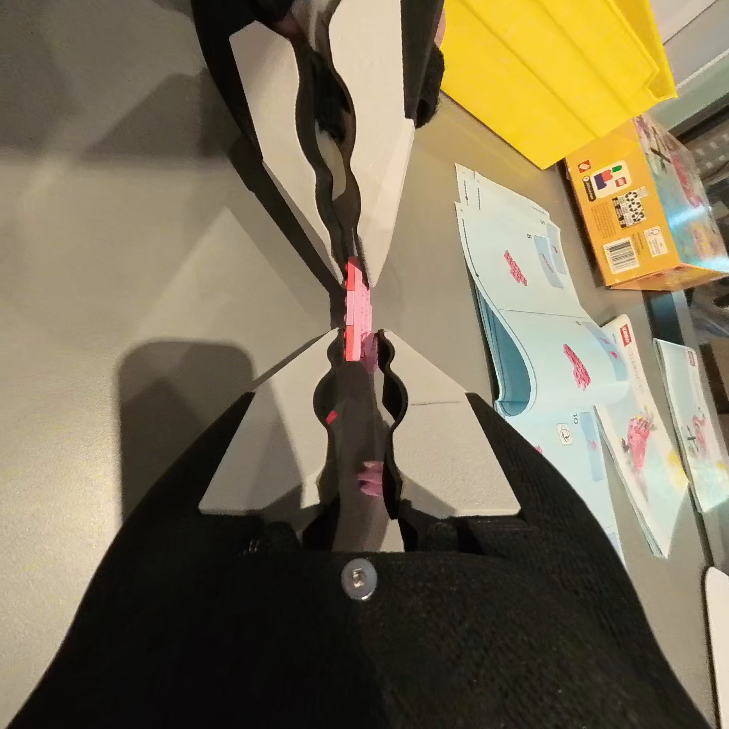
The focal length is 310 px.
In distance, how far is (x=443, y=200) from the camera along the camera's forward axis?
236mm

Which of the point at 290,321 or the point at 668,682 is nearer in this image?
the point at 668,682

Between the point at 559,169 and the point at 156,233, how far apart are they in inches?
16.47

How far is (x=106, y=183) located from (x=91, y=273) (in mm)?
40

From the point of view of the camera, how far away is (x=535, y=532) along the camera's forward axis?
61 millimetres

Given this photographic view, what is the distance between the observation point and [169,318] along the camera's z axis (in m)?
0.126

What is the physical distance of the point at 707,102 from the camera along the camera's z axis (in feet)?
7.581

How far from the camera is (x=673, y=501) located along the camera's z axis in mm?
316

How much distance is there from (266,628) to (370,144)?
0.460 ft

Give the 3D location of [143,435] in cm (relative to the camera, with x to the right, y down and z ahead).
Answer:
(-8.1, 2.6, 11.4)

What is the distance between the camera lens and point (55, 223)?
11.3 cm

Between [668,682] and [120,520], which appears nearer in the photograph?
[668,682]

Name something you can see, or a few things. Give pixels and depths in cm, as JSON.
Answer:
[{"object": "flat pink-and-red brick assembly", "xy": [357, 302], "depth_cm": 14.1}, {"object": "grey tabletop", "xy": [109, 270], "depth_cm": 11.9}]

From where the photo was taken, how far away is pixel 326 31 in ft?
0.348

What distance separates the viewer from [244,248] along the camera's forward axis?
0.487 ft

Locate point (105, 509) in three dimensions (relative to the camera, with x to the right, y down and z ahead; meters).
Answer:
(-0.086, 0.048, 0.104)

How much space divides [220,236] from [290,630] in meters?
0.149

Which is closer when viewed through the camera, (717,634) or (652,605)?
(652,605)
